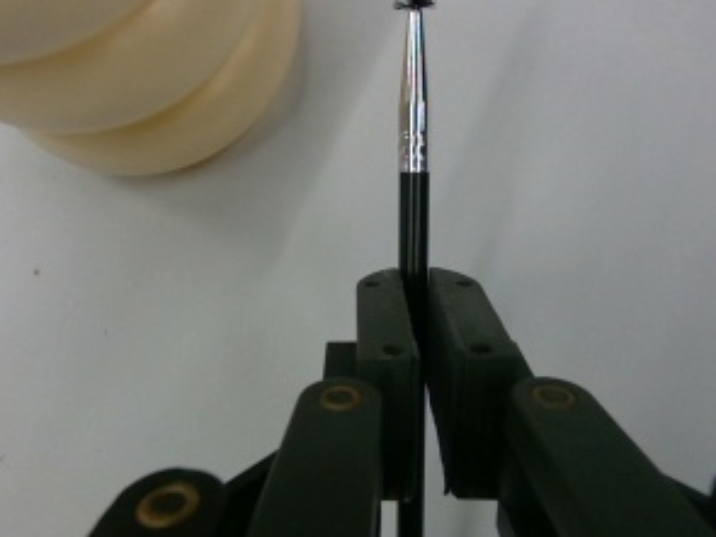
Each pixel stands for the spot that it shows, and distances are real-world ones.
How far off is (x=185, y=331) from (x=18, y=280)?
64 millimetres

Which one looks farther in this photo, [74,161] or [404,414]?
[74,161]

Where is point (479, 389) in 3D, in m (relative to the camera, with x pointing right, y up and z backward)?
(0.018, -0.018, -0.076)

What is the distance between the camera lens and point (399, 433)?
0.254 feet

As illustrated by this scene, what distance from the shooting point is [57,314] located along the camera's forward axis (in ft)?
0.587

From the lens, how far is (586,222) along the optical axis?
16.5cm

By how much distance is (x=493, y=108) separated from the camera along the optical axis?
0.572 ft

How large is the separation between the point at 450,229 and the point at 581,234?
41 mm

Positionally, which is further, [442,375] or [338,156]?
[338,156]

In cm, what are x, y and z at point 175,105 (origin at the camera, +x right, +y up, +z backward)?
(-4.9, 4.4, -14.5)

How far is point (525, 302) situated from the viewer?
163 mm

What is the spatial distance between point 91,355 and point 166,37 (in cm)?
10.7

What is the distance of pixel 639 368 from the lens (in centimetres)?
15.6

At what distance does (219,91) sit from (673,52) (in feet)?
0.479

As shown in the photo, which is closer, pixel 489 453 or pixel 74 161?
pixel 489 453

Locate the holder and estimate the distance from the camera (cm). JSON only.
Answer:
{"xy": [100, 83], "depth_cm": 12.5}

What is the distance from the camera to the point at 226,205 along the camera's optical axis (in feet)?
0.588

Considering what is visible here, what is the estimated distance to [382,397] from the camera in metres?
0.077
